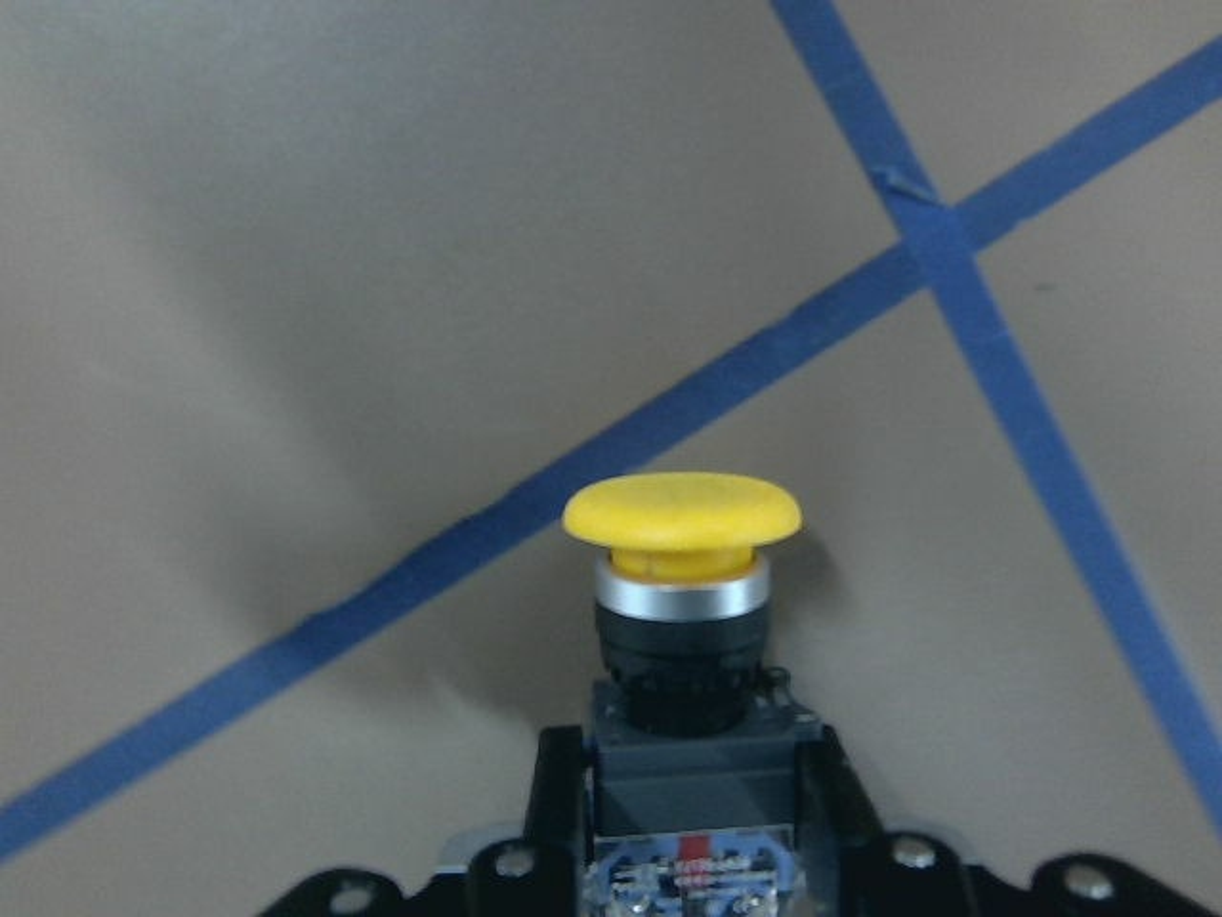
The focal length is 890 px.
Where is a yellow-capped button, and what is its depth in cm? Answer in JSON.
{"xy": [673, 526], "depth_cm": 14.1}
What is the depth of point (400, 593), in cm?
17.1
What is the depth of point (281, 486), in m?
0.167
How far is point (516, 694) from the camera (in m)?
0.174
